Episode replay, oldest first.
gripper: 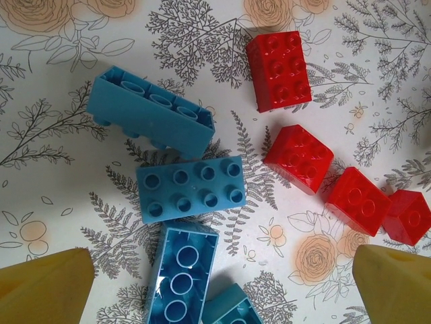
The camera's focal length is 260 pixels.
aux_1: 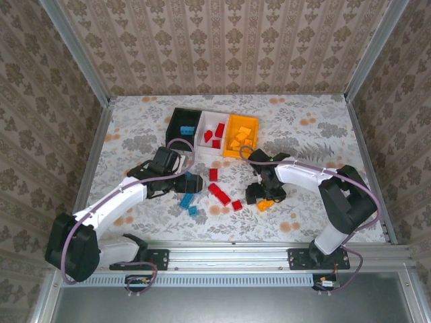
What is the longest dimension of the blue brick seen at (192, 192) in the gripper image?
Approximately 6.3 centimeters
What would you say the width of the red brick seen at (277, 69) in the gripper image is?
Approximately 3.7 centimeters
